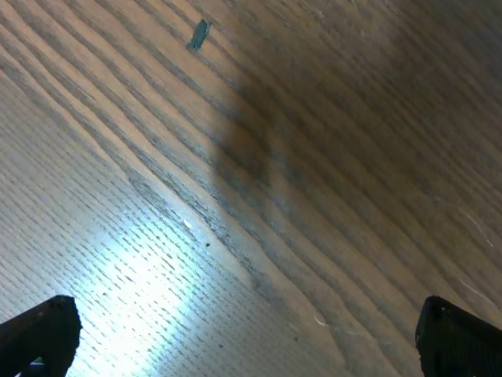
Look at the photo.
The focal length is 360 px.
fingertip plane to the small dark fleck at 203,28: 4.3 in
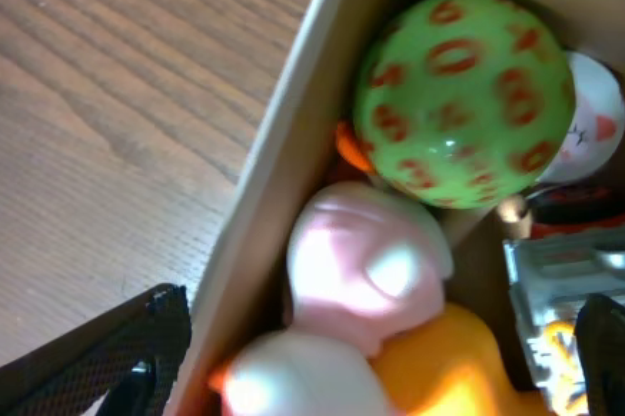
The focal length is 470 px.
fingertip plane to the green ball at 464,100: 1.8 in
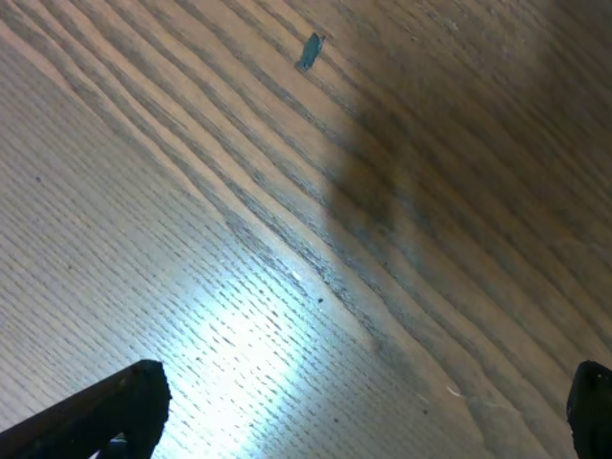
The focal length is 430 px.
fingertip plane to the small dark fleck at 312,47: 4.3 in
